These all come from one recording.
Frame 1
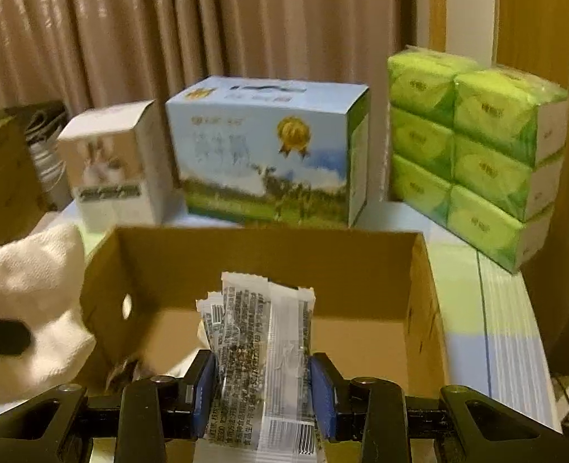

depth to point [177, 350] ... 45.7 cm
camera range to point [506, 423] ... 7.2 cm
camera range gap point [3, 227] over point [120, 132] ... 59.1 cm
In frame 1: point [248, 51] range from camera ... 135.8 cm
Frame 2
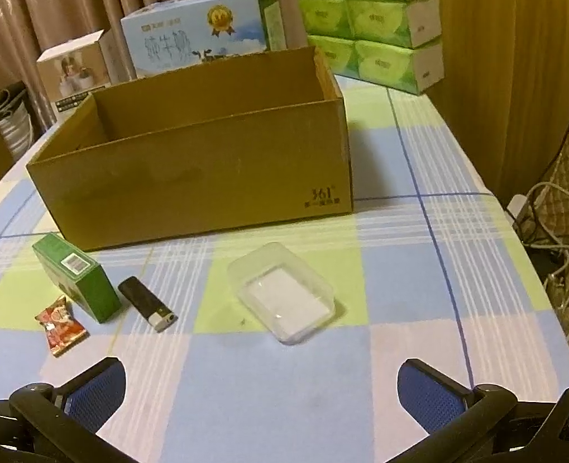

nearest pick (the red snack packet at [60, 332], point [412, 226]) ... The red snack packet at [60, 332]
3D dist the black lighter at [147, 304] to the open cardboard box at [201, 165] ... 14.2 cm
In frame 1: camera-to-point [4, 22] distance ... 141.3 cm
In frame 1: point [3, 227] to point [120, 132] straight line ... 91.0 cm
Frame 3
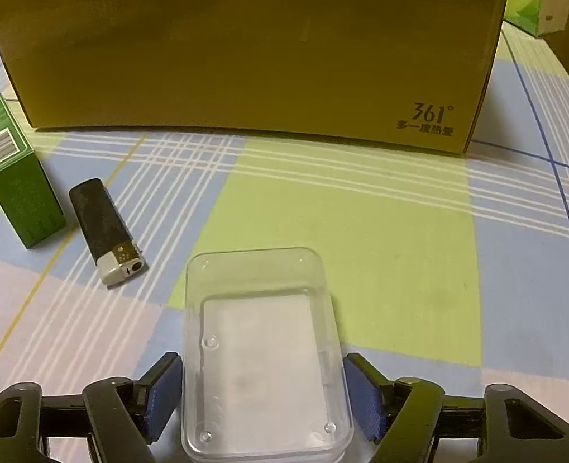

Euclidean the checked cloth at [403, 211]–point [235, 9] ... 14.6 cm
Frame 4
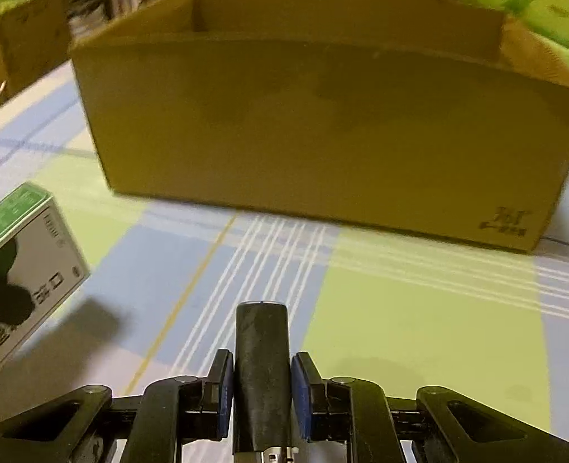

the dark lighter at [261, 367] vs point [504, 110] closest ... The dark lighter at [261, 367]
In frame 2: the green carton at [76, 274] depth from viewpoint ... 34.2 cm
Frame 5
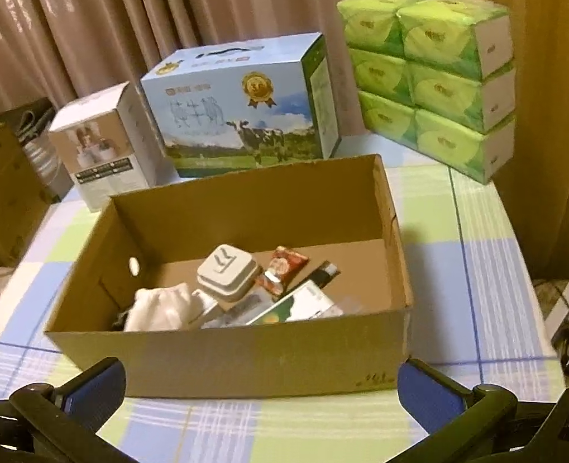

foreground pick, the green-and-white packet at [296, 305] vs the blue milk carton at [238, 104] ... The green-and-white packet
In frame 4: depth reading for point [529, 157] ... 22.2 cm
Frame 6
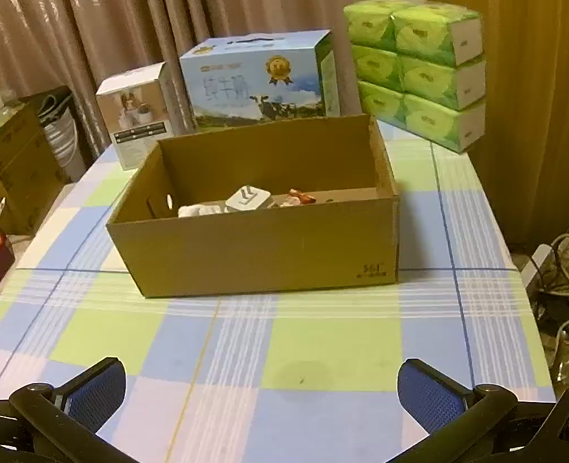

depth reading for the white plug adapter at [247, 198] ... 63.2 cm
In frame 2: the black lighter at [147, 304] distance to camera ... 36.8 cm
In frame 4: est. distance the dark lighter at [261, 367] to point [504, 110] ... 18.8 cm
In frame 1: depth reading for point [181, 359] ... 44.6 cm
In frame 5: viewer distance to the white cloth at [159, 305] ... 42.0 cm
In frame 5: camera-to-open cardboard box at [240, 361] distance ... 34.6 cm
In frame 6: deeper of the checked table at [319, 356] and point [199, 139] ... Point [199, 139]
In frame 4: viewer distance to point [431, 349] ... 21.7 cm
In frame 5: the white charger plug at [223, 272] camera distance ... 50.2 cm
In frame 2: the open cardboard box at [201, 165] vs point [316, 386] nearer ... Point [316, 386]
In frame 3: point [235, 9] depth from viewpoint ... 20.8 cm
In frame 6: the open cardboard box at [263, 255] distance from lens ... 48.0 cm
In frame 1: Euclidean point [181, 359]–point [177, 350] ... 1.4 cm
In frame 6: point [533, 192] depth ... 92.2 cm
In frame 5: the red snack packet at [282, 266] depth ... 50.7 cm
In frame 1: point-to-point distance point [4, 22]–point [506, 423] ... 212.1 cm
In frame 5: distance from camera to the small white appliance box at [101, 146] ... 63.8 cm
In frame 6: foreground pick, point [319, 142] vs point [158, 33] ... Point [319, 142]
